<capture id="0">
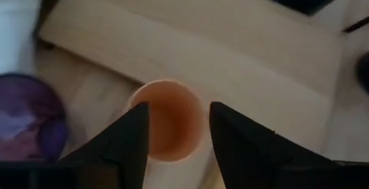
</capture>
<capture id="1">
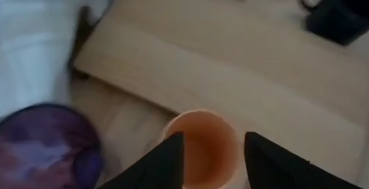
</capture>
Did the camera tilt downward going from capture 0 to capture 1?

No.

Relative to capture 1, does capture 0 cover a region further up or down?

Down.

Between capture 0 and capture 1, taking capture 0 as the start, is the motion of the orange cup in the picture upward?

No.

